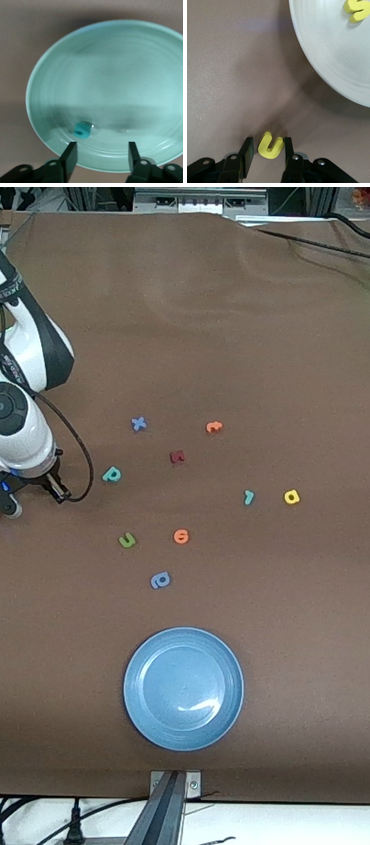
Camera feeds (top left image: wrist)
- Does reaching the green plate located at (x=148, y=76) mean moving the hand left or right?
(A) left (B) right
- (B)
